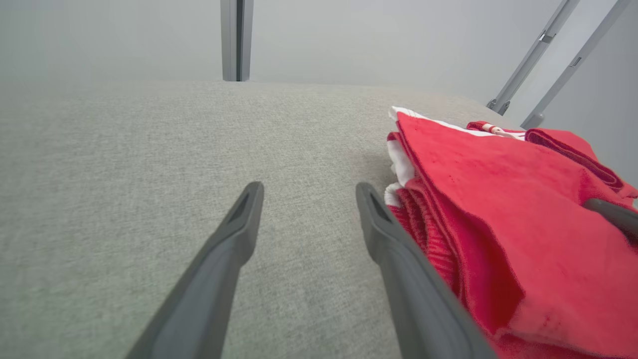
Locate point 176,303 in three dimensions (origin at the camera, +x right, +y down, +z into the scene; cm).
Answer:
(-3.4, 3.2, 5.8)

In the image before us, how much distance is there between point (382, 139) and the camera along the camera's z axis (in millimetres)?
240

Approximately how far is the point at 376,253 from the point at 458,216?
6.7 centimetres

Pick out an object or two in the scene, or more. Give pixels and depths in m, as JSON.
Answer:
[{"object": "garment", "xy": [499, 209], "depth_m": 0.129}]

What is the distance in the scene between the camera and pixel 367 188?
9.9cm

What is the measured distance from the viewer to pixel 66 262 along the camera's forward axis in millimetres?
110

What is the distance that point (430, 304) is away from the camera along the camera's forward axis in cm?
5.8

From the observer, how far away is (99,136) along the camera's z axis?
0.179 m

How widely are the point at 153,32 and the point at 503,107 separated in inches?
48.89

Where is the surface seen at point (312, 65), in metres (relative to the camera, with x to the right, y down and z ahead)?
(-0.014, -0.281, 0.647)

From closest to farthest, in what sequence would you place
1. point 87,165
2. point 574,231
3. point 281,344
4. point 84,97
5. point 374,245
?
1. point 374,245
2. point 281,344
3. point 574,231
4. point 87,165
5. point 84,97

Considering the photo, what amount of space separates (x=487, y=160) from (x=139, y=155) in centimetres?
23.6

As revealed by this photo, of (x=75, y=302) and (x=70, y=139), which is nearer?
(x=75, y=302)

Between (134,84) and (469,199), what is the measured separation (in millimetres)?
321

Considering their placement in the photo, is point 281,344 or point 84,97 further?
point 84,97

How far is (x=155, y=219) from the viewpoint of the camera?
0.446 feet

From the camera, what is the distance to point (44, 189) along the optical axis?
0.136 m

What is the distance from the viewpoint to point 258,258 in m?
0.130
